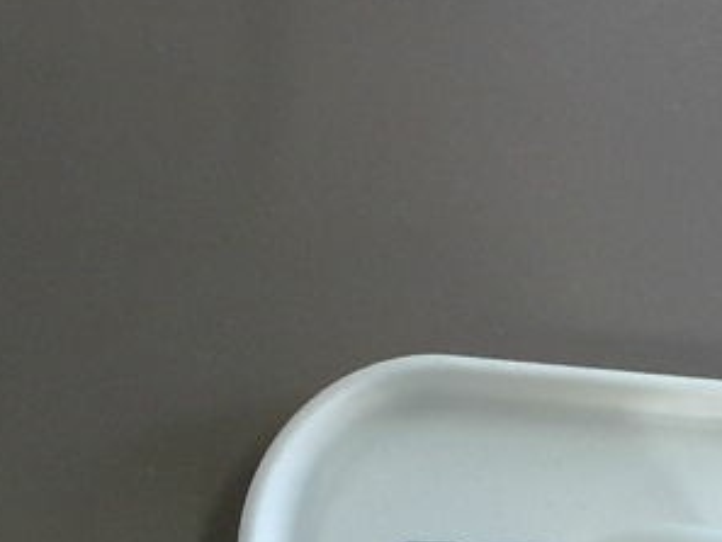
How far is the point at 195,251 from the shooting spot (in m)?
0.22

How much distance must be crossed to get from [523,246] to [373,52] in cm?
5.0

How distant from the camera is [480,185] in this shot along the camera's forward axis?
230 millimetres

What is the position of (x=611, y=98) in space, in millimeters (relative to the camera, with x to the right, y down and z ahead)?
(53, -37, 235)

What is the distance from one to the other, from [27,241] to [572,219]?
107mm

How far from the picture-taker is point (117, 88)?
0.22 m

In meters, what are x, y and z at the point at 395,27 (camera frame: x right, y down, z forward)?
(0.007, -0.050, 0.229)

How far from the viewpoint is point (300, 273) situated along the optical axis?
22.3 cm

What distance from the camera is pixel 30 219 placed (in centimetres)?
21.6

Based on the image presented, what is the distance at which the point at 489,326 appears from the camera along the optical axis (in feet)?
0.75

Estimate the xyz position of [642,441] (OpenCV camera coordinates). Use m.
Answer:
(0.058, 0.035, 0.229)

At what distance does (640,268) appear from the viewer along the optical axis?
233mm

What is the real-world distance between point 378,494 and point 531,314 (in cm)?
4.7

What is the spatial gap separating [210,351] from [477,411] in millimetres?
53

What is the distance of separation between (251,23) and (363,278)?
0.06 meters

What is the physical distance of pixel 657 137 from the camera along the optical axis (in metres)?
0.24

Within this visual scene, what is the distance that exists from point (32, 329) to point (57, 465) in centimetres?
2.5

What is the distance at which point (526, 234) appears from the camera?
0.756 feet
